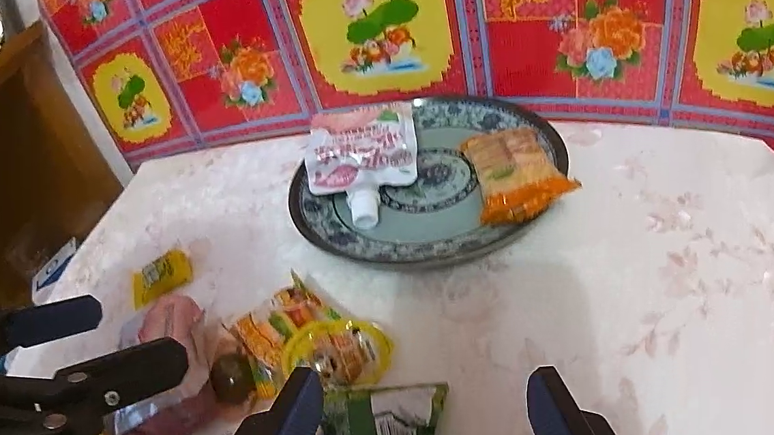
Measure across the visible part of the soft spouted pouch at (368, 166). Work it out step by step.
Physical size ≈ 7.0 cm
Edges: (306, 175), (417, 160)
Size in the image = √((417 - 306)² + (175 - 160)²) = 112 px
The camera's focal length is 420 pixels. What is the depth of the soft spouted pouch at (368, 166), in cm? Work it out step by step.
Depth = focal length × physical size / size in the image = 420 × 7.0 / 112 = 26.2 cm
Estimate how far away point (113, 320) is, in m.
0.238
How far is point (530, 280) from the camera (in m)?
0.203
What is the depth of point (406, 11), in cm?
26.0
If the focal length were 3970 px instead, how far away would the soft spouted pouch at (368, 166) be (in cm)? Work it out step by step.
Depth = focal length × physical size / size in the image = 3970 × 7.0 / 112 = 248.1 cm
